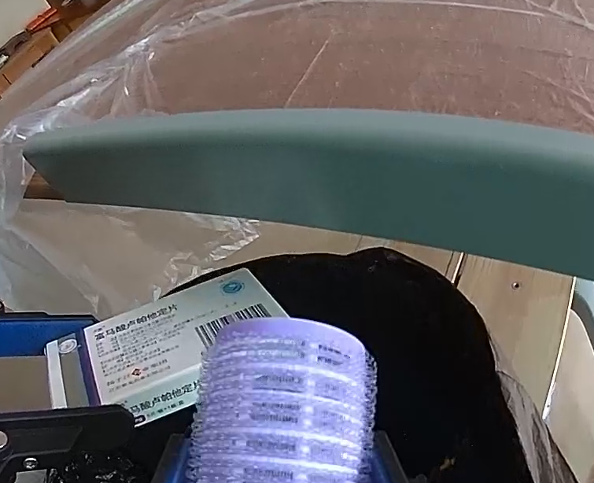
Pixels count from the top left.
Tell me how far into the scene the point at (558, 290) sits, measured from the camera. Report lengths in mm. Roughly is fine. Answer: Close to 452 mm.
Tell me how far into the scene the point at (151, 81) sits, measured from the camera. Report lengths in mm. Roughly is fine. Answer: Close to 220 mm.
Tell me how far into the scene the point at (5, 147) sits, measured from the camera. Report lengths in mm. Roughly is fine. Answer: Close to 209 mm.
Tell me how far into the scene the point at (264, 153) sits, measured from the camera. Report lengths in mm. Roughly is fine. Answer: Close to 131 mm.
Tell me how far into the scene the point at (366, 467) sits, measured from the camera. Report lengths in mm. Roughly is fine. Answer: Close to 93 mm.
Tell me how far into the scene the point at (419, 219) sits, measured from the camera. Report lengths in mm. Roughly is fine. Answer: Close to 122 mm.
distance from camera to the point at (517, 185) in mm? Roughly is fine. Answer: Approximately 99 mm.
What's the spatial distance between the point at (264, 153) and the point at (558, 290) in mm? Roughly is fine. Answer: approx 432 mm
